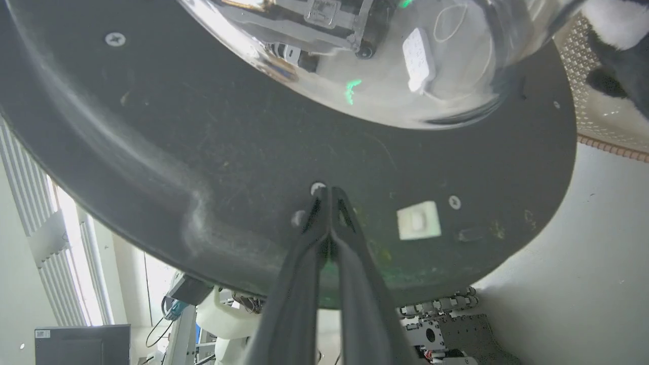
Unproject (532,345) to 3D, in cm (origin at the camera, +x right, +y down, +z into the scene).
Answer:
(40.4, 32.1, 45.7)

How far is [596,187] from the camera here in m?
0.391

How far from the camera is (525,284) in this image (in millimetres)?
484

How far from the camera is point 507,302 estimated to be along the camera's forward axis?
516 mm

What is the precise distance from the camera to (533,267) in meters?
0.474

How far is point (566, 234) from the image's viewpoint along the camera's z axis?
0.428 m

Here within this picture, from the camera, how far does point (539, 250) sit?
0.465m

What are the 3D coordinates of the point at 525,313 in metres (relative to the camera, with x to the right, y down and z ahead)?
(0.401, 0.266, 0.478)

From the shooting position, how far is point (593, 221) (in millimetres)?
391

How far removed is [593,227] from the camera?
0.389m

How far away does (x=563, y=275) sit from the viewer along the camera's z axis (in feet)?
1.393
